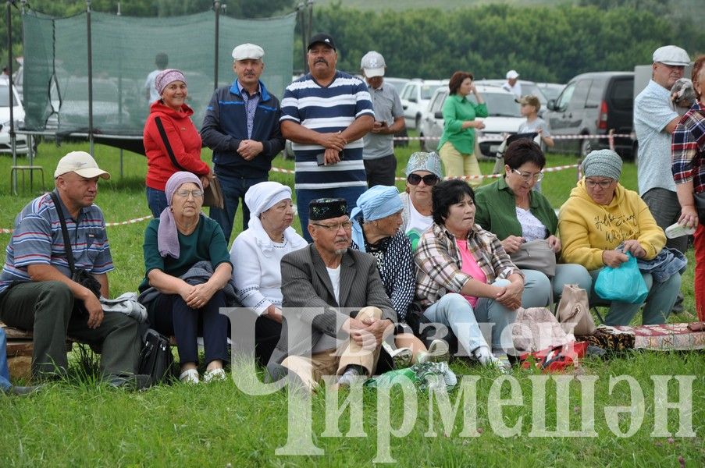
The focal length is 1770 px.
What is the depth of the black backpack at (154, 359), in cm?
1072.1
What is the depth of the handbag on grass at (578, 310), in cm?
1175.6
